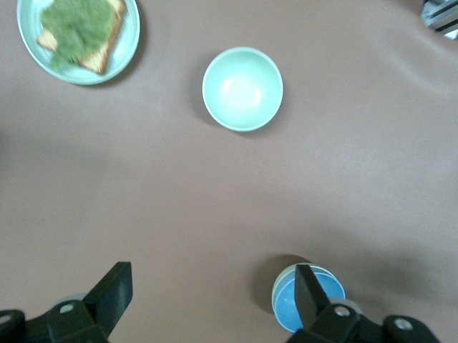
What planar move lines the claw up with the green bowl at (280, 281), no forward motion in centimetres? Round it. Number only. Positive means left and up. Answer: [-10, -17]
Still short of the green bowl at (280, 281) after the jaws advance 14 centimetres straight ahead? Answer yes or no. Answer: Yes
